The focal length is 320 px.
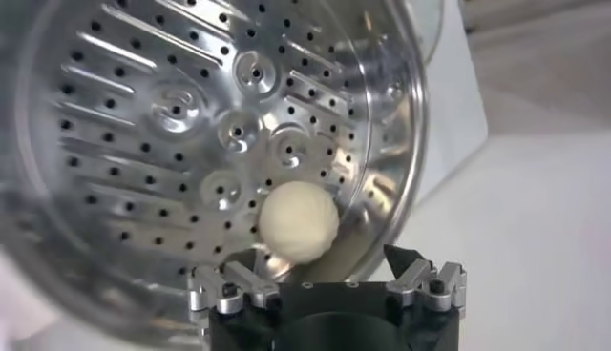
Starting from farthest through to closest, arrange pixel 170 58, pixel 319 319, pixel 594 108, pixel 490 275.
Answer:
pixel 594 108 > pixel 490 275 > pixel 170 58 > pixel 319 319

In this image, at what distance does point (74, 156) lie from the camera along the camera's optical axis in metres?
0.210

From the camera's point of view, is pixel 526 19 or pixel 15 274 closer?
pixel 15 274

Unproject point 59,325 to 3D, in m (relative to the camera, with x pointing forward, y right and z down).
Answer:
(0.183, -0.146, 0.085)

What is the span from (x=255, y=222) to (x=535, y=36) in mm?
1241

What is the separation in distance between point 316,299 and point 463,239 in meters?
0.421

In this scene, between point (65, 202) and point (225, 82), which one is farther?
point (225, 82)

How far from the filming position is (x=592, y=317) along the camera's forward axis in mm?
331

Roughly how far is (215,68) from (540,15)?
1302 mm

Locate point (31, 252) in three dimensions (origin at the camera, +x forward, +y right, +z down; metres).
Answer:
(0.161, -0.142, 0.037)

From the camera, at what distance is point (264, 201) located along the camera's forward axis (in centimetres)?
27.8

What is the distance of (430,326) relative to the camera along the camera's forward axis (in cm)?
13.3

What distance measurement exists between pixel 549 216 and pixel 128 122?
543mm

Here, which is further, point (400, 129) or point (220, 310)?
point (400, 129)

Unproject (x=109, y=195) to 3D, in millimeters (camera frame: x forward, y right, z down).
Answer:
(223, -142, 10)

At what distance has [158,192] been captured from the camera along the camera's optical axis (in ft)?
0.786

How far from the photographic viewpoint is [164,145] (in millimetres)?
237

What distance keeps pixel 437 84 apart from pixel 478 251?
308 mm

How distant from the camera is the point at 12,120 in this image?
7.27 inches

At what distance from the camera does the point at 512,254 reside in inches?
17.05

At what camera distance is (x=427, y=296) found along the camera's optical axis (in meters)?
0.147

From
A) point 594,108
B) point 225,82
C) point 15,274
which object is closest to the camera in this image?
point 15,274

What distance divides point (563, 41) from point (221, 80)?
1.114 metres
